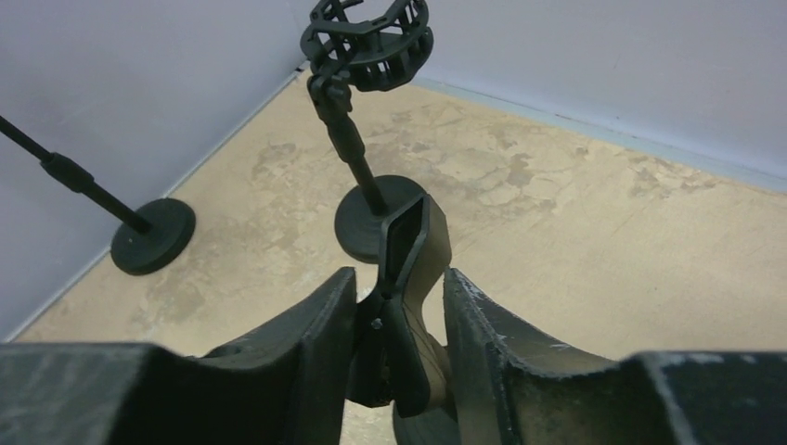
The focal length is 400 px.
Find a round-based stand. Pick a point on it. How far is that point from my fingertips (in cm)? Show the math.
Where the fingertips would meet: at (395, 299), depth ≈ 14.8 cm
Round-based stand: at (143, 250), depth ≈ 48.4 cm
Ahead = object depth − fingertip depth = 48.4 − 14.8 = 33.6 cm
Right of the fingertips ≈ -31.0 cm
Down from the fingertips ≈ 0.1 cm
Distance = √(ahead² + right² + down²) = √(33.6² + (-31.0)² + 0.1²) = 45.7 cm
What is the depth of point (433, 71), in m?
0.564
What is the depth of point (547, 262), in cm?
37.8
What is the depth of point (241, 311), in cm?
42.5
